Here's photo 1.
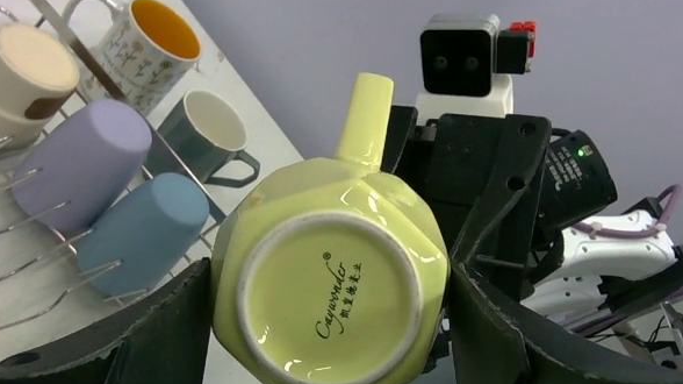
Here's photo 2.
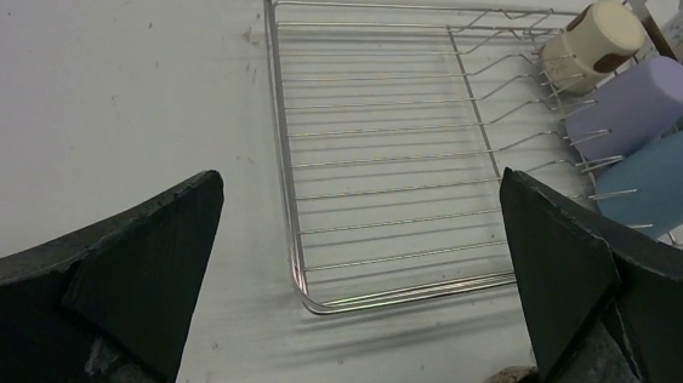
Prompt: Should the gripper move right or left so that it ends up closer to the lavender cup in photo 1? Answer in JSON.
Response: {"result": "left"}

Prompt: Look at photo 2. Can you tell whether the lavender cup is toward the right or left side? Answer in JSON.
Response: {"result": "right"}

